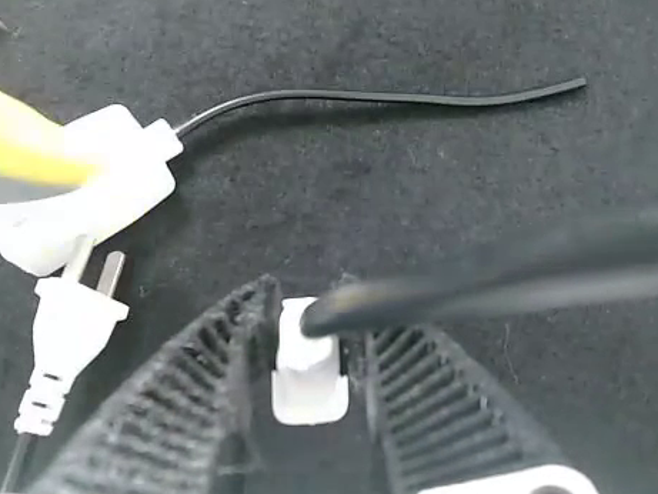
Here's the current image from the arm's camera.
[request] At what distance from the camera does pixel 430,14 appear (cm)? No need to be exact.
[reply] 21
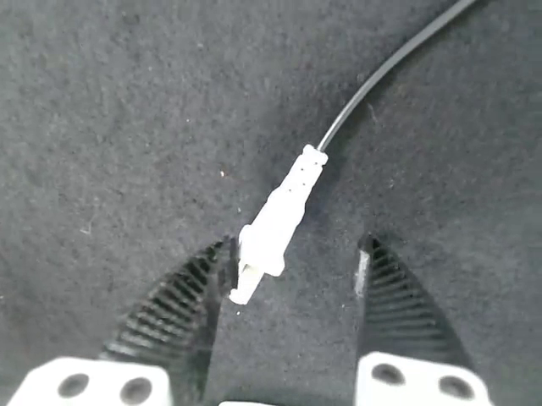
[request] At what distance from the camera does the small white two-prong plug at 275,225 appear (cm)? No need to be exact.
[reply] 11
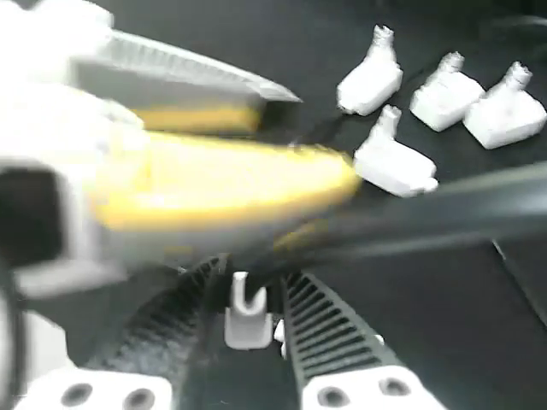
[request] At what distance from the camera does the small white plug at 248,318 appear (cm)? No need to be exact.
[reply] 11
